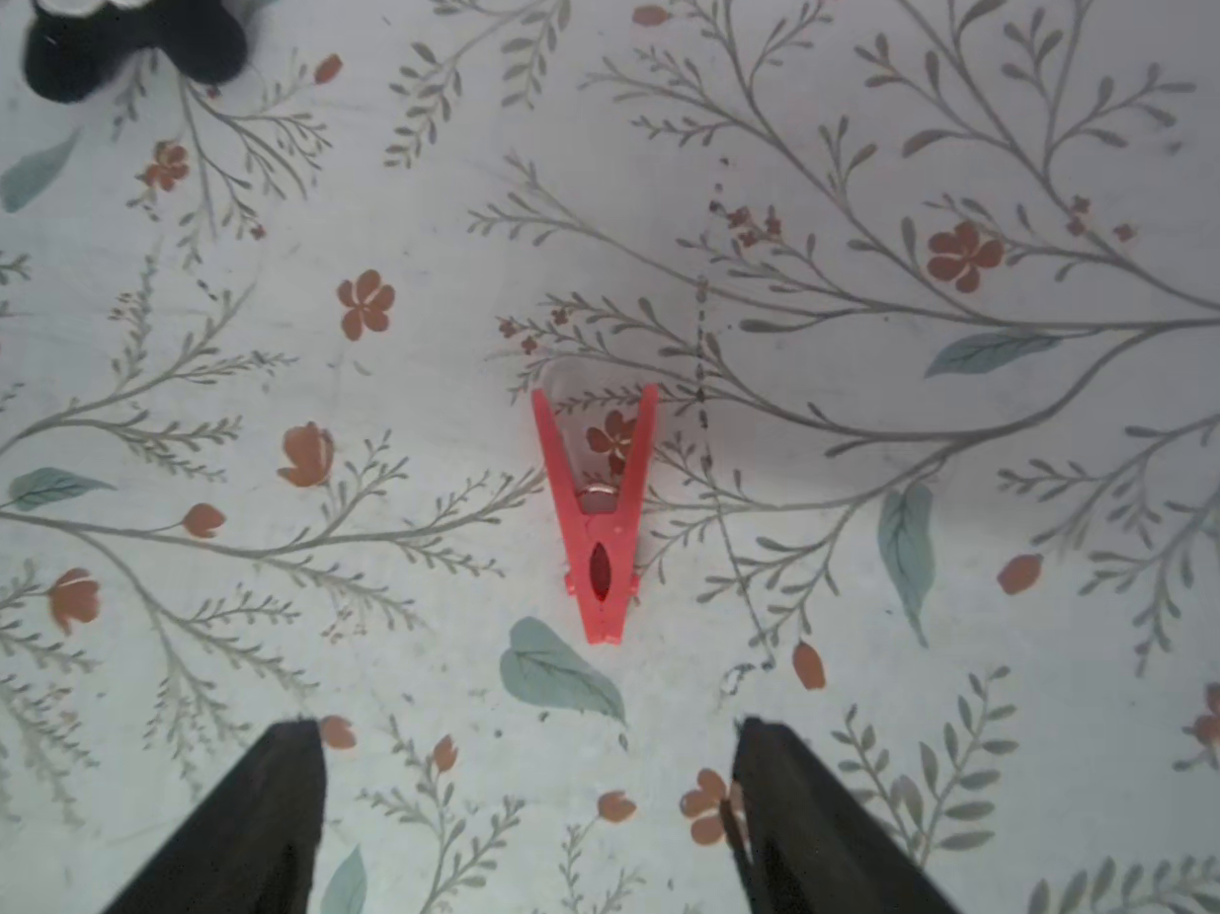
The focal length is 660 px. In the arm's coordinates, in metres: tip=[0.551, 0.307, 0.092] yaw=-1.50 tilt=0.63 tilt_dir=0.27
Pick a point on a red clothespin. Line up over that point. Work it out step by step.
Red clothespin: pixel (597, 512)
Spot straight below the gripper: (568, 659)
Error right in the picture ≈ 0.007 m
Error up in the picture ≈ 0.034 m
Picture right, in the arm's axes = (cos(yaw), sin(yaw)) = (cos(-1.50), sin(-1.50)) = (0.071, -0.997)
Picture up, in the arm's axes = (-sin(yaw), cos(yaw)) = (0.997, 0.071)
Move = error right × picture right + error up × picture up = 0.007 × (0.071, -0.997) + 0.034 × (0.997, 0.071) = (0.034, -0.005) m
Target = tip + move = (0.551, 0.307) + (0.034, -0.005) = (0.585, 0.302) m
Length of the move = √(0.034² + (-0.005)²) = 0.034 m
Lined up before moving (within 0.02 m)? 0.034 ≥ 0.02, so no
